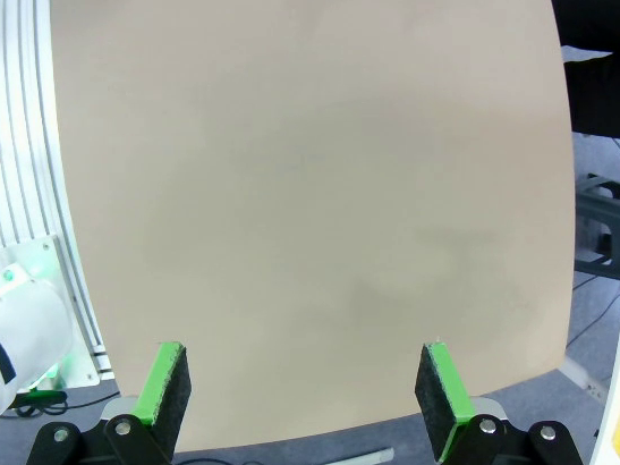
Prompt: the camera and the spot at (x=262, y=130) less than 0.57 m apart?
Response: Yep.

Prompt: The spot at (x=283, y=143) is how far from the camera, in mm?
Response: 405 mm.

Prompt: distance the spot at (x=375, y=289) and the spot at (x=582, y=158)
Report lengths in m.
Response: 1.446 m.

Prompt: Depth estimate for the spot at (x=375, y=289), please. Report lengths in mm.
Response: 445 mm.

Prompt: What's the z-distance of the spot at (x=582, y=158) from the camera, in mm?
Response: 1390 mm.

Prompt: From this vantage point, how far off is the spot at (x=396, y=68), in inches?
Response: 15.9 in.

